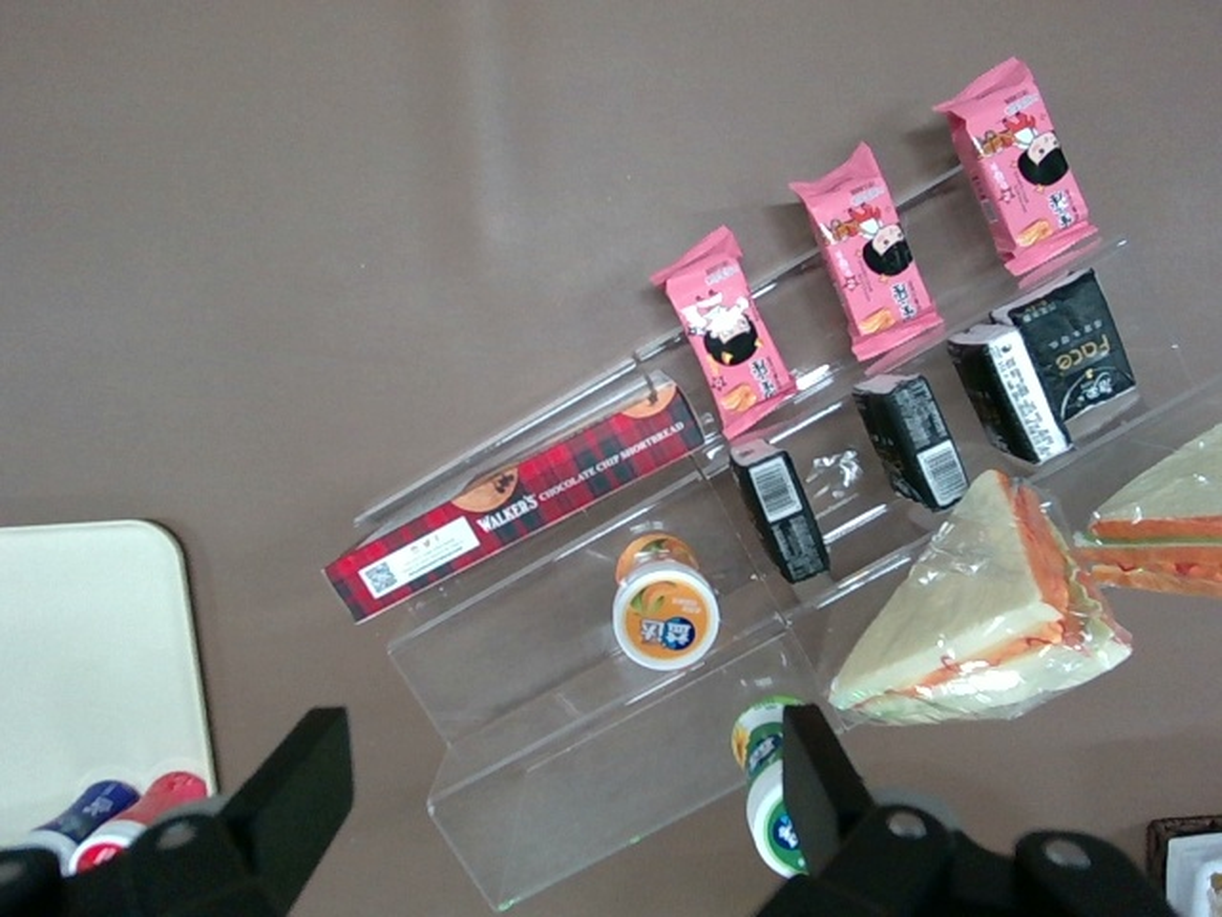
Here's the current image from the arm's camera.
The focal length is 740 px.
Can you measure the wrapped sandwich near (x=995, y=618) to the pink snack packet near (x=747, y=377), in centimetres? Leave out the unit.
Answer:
21.3
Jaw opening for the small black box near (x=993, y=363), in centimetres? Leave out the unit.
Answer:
3.6
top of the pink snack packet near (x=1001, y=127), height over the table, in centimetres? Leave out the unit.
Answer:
7.0
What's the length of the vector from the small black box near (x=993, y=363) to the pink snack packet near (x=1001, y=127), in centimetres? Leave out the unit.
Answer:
16.6
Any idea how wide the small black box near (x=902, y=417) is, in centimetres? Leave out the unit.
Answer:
4.0
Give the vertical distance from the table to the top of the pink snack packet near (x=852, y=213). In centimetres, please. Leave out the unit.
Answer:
7.1
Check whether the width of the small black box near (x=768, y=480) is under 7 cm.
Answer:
Yes
